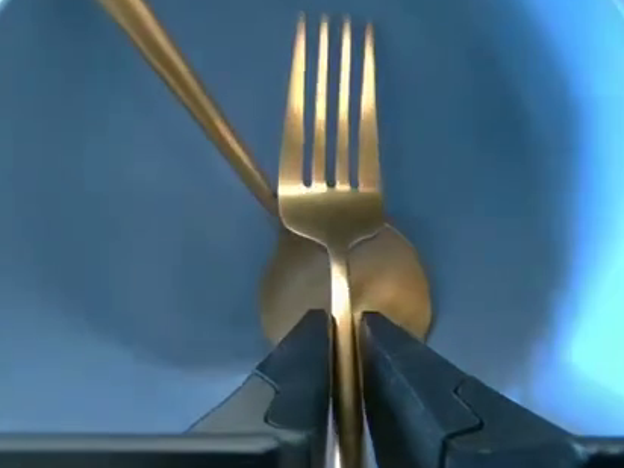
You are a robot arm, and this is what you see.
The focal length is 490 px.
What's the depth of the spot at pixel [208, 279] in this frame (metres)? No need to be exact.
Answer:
0.15
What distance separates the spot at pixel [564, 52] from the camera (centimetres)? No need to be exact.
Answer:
11
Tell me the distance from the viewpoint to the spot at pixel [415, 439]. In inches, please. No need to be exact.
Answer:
3
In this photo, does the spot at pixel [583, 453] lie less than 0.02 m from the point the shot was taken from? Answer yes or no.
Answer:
no
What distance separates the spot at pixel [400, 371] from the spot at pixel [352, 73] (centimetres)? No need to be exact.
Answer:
8
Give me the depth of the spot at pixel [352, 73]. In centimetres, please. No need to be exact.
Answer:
13
